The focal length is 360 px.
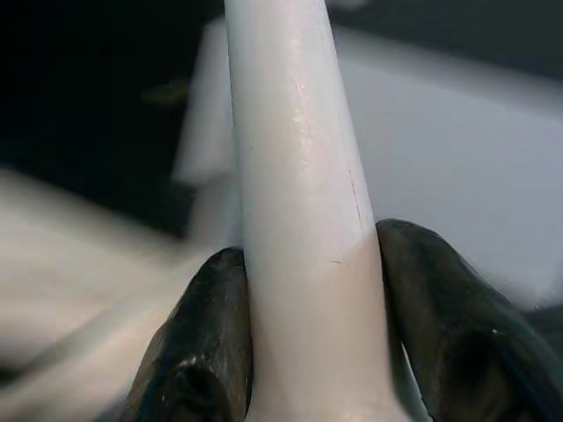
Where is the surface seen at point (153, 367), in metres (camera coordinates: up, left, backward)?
(-0.026, 0.021, -0.058)

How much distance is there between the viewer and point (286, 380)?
72 mm

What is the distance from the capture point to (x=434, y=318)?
61mm

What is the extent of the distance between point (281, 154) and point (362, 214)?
0.02m

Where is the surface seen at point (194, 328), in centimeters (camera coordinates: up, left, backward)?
(-2.1, 1.5, -6.2)

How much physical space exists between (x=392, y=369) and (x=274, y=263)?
0.107 feet

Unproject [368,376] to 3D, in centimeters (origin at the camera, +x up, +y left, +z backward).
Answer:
(-3.3, -1.7, -7.0)

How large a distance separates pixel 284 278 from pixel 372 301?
1.9 cm

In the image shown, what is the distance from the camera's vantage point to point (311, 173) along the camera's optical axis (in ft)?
0.27

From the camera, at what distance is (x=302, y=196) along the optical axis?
0.262 feet

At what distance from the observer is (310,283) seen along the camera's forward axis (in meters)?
0.07

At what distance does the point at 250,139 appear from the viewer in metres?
0.09

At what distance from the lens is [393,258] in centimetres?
7.6

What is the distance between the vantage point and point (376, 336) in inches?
2.89

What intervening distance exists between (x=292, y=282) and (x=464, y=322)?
3.3 centimetres

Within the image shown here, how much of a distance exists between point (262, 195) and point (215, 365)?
39 millimetres

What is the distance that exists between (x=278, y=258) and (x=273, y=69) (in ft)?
0.15

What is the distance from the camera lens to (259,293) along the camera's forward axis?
0.08 m
